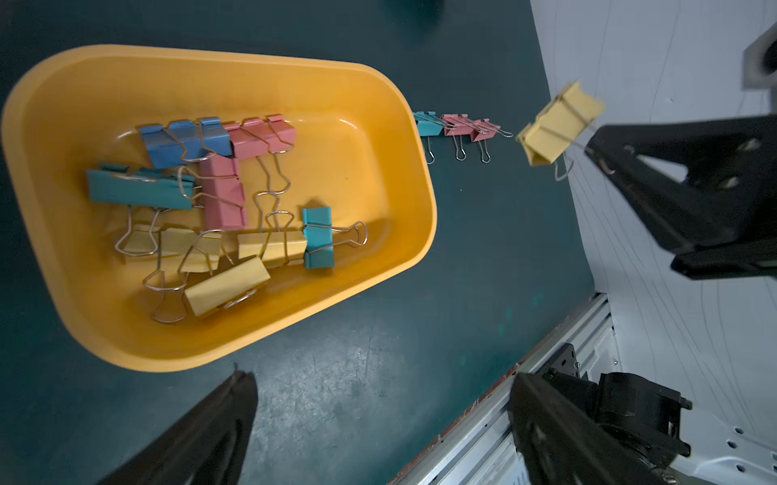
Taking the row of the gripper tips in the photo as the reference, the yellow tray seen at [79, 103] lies above it.
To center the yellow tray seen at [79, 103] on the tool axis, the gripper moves 161 millimetres to the left and 82 millimetres up.
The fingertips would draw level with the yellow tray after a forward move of 95 millimetres.
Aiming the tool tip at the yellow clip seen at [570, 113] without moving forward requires 121 millimetres to the right and 74 millimetres up.
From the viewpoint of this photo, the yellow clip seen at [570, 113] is 177 millimetres away.
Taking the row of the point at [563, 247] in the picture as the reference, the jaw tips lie below it.
